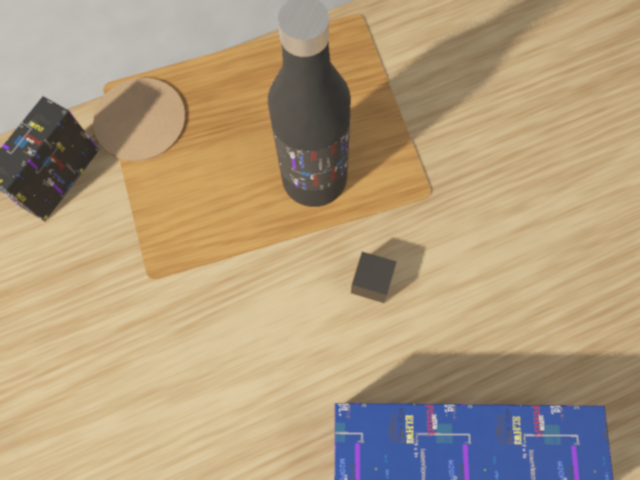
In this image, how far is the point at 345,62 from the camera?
2.125 ft

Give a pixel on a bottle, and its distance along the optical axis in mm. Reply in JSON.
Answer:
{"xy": [309, 108], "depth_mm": 450}

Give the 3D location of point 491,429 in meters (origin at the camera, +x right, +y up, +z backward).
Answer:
(0.121, -0.134, -0.473)

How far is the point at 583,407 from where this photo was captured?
477 mm

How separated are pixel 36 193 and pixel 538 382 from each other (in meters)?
0.451

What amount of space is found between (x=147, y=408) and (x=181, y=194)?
0.190m

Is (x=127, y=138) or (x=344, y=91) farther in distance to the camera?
(x=127, y=138)

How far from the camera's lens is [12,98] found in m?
1.103

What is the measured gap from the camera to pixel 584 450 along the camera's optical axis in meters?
0.467

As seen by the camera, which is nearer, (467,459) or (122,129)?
(467,459)

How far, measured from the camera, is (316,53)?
1.322 ft

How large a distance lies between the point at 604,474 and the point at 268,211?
337 mm

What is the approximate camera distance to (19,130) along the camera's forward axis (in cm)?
54.9

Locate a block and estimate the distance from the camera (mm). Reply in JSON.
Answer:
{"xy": [373, 277], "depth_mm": 551}

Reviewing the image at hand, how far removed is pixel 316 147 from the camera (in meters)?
0.487

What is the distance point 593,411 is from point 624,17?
40.2 cm

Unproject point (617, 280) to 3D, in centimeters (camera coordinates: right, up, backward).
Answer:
(25.7, -3.5, -57.7)

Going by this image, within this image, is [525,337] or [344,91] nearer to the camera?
[344,91]

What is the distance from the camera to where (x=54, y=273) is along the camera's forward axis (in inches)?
23.21
